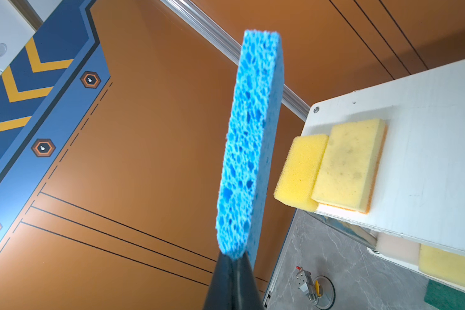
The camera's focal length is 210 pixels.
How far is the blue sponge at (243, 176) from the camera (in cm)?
8.0
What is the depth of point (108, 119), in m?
0.58
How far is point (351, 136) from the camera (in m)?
0.29
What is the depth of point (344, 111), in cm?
34.9
